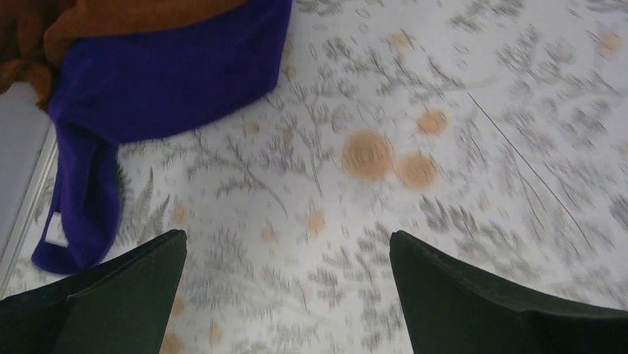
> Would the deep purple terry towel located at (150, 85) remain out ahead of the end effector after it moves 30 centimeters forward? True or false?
False
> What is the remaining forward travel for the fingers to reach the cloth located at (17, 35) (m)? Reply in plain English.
Counting only the direction the gripper points, the cloth located at (17, 35) is ahead of the jaw tips by 0.168 meters.
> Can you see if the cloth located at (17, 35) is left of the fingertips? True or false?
True
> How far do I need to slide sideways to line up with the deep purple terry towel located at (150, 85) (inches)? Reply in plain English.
The lateral offset of the deep purple terry towel located at (150, 85) from the gripper fingertips is 4.3 inches to the left.
